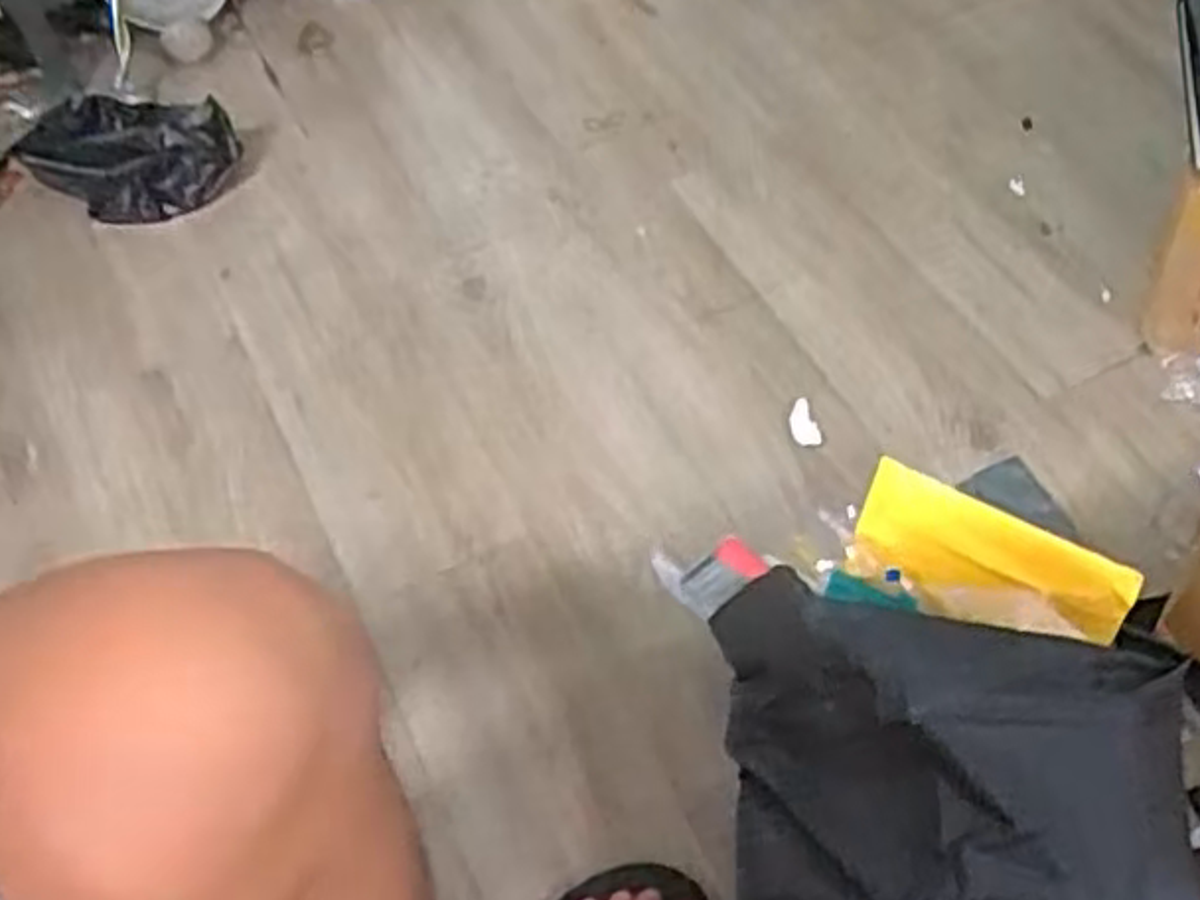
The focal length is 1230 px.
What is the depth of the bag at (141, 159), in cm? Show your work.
Edge pixels: (11, 152), (242, 155)
Physical size ≈ 24.1 cm
Size in the image = √((242 − 11)² + (155 − 152)²) = 231 px
Distance from the camera = focal length × physical size / size in the image = 1230 × 24.1 / 231 = 128.3 cm
